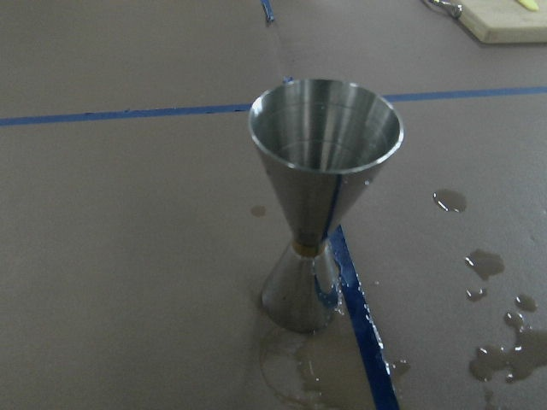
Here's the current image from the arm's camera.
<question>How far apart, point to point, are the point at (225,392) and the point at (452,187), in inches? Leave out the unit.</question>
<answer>8.1</answer>
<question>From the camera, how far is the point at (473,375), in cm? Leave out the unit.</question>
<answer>18.9</answer>
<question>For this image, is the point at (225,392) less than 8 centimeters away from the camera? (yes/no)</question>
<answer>no</answer>
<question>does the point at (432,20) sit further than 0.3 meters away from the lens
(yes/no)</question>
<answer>yes</answer>
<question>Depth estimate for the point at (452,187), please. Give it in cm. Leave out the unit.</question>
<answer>28.3</answer>
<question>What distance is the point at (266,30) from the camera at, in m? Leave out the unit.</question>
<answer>0.470</answer>
